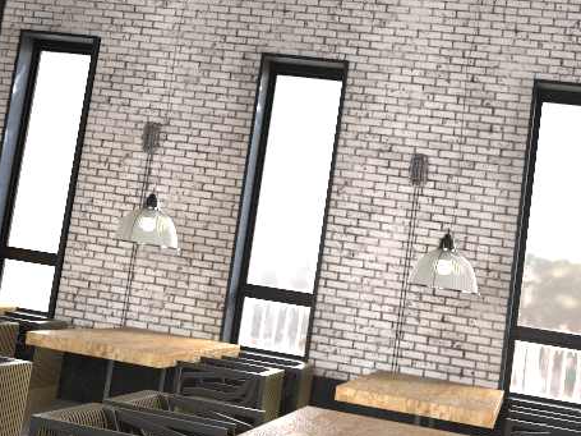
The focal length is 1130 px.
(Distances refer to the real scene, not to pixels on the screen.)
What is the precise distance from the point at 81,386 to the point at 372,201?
3109 mm

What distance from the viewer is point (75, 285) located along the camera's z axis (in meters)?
10.4

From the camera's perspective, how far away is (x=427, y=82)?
390 inches

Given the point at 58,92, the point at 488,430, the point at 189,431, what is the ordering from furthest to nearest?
the point at 58,92 > the point at 488,430 > the point at 189,431

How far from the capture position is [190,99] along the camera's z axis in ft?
33.9

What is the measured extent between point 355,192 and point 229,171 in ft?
3.82

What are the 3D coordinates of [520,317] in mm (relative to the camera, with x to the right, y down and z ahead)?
(1956, 838, 9899)

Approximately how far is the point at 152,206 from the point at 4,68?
2950 mm

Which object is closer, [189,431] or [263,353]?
[189,431]

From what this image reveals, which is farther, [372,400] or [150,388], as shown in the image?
[150,388]

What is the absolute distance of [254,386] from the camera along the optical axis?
7901 mm

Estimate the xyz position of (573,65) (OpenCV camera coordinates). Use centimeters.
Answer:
(240, -129, 966)

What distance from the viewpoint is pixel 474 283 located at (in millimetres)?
8221

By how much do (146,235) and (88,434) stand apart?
163 inches

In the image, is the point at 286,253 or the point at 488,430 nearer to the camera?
the point at 488,430

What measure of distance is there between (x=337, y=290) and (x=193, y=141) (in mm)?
1887

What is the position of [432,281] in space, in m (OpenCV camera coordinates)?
(0.99, 0.44, 8.10)

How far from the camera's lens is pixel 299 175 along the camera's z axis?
34.1 feet

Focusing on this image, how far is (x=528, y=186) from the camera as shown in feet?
32.4

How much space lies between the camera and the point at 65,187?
10859mm

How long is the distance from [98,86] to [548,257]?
435cm

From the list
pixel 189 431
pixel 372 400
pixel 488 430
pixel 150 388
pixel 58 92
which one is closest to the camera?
pixel 189 431

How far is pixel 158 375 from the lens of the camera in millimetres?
10168
